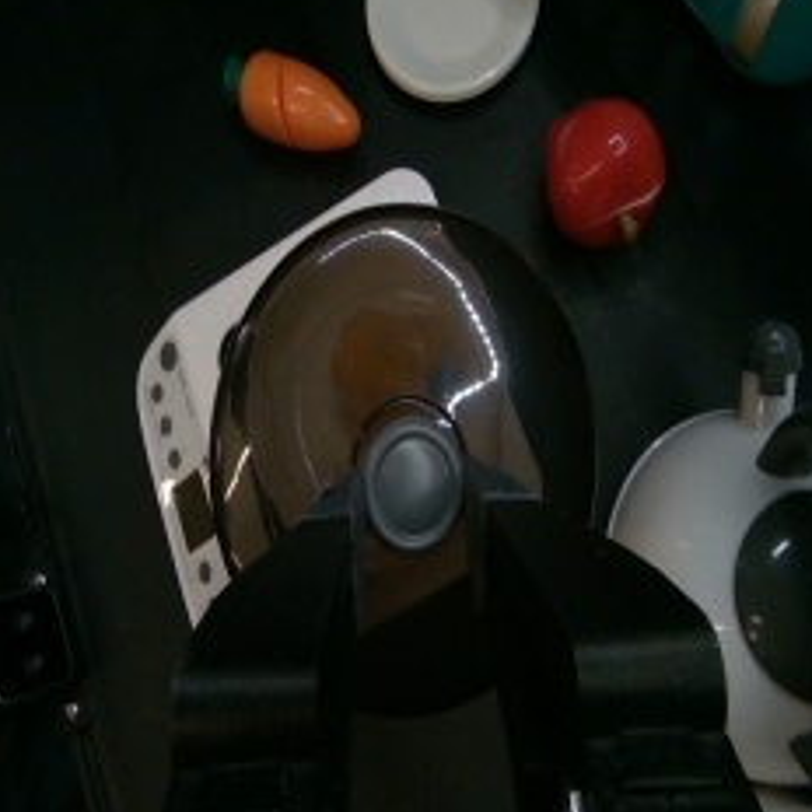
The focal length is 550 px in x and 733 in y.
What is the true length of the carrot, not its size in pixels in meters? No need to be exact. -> 0.09m.
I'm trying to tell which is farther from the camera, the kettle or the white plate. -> The white plate.
